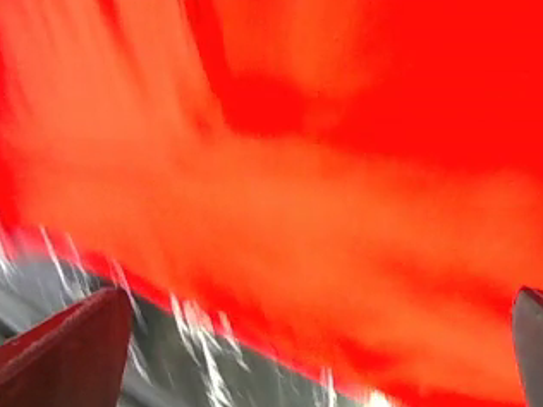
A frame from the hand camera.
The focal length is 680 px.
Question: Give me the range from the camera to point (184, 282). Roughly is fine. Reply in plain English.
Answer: The camera is 13 inches from point (184, 282).

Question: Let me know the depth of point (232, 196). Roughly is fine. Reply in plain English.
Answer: Around 11 inches.

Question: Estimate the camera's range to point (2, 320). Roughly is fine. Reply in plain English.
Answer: Somewhere near 23 inches.

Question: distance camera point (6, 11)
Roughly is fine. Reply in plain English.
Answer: 14 inches or so.

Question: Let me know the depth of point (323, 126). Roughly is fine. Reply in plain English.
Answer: Looks like 9 inches.

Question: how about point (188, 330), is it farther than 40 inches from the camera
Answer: no

